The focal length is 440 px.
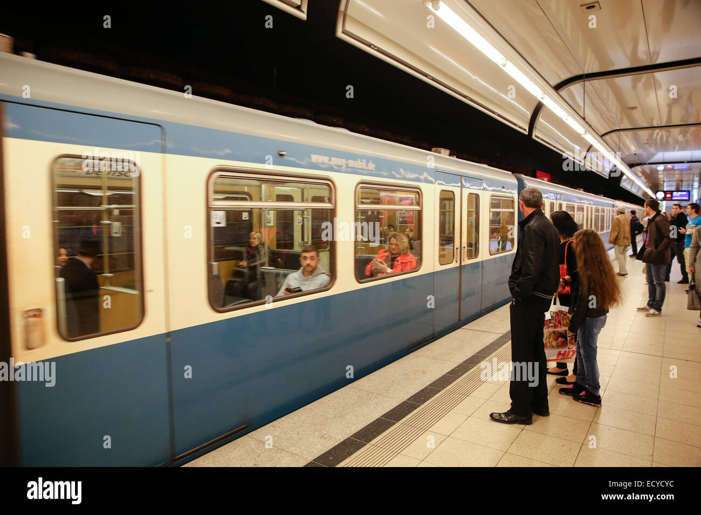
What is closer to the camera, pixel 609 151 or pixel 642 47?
pixel 642 47

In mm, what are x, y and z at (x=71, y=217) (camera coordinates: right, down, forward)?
(-1442, -208, 2285)

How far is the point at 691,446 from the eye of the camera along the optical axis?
125 inches

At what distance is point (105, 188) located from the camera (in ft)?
7.88

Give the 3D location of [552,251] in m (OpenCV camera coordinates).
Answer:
(1.56, -0.05, 3.41)

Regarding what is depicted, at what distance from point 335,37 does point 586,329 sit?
374cm

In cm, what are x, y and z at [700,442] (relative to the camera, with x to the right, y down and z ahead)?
(258, 136, 326)

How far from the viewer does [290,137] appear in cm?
346

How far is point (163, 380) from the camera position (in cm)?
266

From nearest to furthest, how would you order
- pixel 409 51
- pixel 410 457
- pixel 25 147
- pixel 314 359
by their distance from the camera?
1. pixel 25 147
2. pixel 410 457
3. pixel 314 359
4. pixel 409 51

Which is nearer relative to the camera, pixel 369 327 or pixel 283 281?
pixel 283 281

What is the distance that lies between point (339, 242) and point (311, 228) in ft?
1.18

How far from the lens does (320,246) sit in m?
3.82

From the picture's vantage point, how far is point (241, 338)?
3117mm

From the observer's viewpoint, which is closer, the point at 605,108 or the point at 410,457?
the point at 410,457

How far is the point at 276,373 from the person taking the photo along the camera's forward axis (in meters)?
3.41

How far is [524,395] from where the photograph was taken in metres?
3.54

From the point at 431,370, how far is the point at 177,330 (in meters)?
2.91

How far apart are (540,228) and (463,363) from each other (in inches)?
85.4

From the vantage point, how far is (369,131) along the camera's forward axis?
834 cm

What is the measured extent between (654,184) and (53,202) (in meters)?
45.8

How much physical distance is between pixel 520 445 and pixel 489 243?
4453mm

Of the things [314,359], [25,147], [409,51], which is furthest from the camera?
[409,51]
